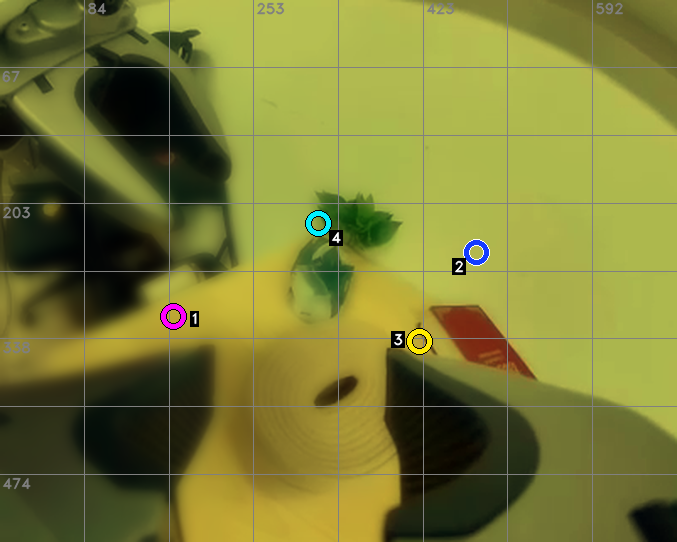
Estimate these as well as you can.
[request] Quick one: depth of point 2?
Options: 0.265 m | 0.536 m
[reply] 0.536 m
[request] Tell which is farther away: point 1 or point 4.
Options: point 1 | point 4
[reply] point 4
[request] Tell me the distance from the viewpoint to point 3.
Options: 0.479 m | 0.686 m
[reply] 0.479 m
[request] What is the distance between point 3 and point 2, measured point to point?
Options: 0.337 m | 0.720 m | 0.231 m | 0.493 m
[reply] 0.231 m
